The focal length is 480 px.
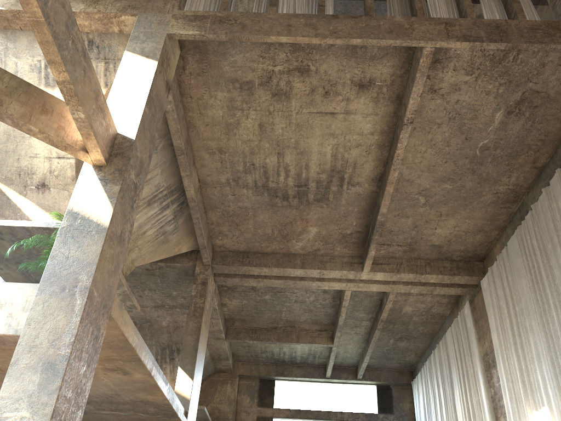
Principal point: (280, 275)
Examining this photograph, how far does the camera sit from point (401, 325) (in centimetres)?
1832

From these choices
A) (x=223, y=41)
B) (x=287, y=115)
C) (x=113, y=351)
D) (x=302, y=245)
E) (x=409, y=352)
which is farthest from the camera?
(x=409, y=352)

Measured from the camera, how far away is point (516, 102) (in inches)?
379

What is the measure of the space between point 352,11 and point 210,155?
18.1 feet

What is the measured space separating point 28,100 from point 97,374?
4497 millimetres

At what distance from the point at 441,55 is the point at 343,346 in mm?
13441

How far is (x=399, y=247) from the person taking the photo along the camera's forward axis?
14045mm

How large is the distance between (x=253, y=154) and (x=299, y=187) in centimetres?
153

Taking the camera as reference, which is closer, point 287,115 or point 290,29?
point 290,29

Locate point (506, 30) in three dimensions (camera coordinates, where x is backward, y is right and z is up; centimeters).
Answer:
(-820, 385, 417)

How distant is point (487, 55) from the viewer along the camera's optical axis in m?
8.82

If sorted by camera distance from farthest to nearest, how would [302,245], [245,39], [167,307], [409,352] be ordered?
[409,352], [167,307], [302,245], [245,39]

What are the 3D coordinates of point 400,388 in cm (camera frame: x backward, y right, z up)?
(-2213, 553, -520)

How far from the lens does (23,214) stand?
919 centimetres

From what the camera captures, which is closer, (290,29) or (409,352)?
(290,29)

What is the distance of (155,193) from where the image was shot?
11.6 meters

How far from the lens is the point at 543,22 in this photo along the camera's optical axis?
27.3 ft

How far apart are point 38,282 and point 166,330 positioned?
26.5ft

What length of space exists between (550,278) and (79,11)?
34.7ft

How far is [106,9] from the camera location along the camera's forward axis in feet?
28.1

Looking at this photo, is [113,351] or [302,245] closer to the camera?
[113,351]

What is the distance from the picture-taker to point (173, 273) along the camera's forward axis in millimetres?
14928

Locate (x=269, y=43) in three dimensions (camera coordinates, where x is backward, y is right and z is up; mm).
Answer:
(-8845, -196, 4261)
